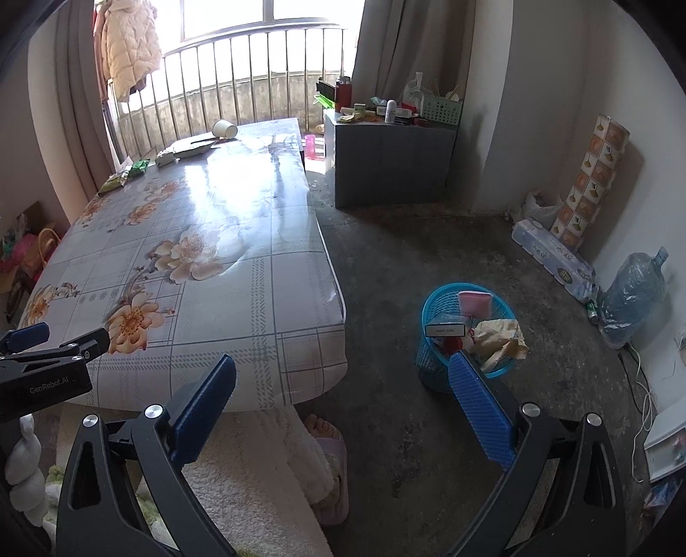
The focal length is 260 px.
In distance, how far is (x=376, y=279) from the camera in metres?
0.90

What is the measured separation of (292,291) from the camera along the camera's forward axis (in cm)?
24.0

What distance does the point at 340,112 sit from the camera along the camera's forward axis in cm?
102.3

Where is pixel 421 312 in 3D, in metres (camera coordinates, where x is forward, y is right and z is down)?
(0.809, 0.254, 0.093)

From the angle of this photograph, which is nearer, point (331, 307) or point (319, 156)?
point (331, 307)

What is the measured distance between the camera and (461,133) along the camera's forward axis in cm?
108.4

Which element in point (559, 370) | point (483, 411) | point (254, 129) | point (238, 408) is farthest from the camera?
point (254, 129)

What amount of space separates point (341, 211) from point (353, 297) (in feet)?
1.64

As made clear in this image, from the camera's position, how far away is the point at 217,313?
8.77 inches

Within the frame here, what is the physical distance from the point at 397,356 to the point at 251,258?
55.6 centimetres

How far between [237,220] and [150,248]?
0.431 feet

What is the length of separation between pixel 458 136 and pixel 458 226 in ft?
1.63

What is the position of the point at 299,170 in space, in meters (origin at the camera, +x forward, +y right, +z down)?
(0.422, -0.072, -0.195)

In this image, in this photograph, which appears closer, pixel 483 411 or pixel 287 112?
pixel 483 411

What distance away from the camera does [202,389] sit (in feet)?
0.26

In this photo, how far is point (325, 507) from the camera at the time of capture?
1.335 ft

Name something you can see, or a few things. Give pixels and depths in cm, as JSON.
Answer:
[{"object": "table", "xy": [240, 240], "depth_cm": 29.1}]

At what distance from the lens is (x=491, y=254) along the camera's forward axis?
100.8cm
